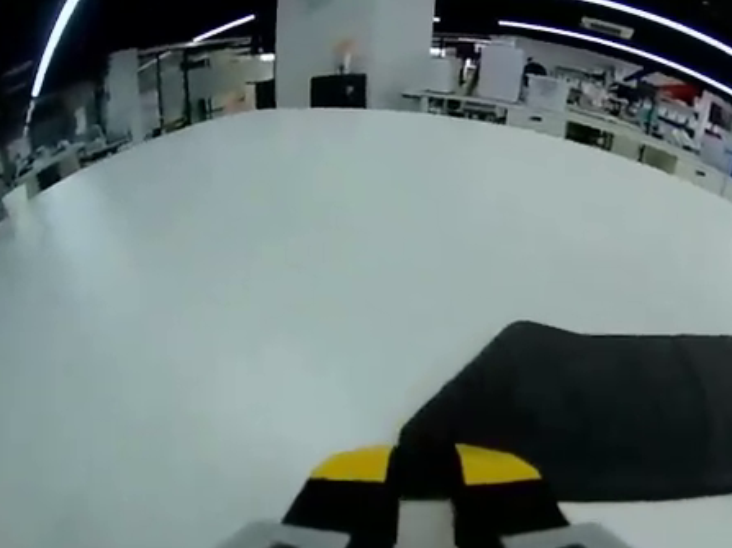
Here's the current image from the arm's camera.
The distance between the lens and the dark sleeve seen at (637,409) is 12.2 cm.
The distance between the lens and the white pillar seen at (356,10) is 222.5 cm.
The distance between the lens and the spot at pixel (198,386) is 16.1 cm.
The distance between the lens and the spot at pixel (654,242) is 28.6 cm.
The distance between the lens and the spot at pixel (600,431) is 11.7 cm.
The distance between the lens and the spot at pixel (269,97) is 300.1 cm.
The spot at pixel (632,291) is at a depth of 21.3 cm.
